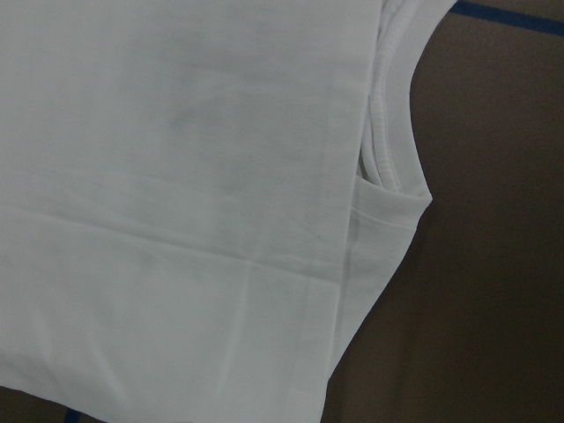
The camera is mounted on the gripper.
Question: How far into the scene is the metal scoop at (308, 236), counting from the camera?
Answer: I can't tell, because I don't see any metal scoop.

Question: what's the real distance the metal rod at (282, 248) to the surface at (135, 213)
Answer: I can't answer that: there isn't a metal rod in the photo.

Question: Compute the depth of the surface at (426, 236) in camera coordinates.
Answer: Close to 270 mm.

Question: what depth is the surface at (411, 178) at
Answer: Roughly 273 mm.

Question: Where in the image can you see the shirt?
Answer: (177, 176)

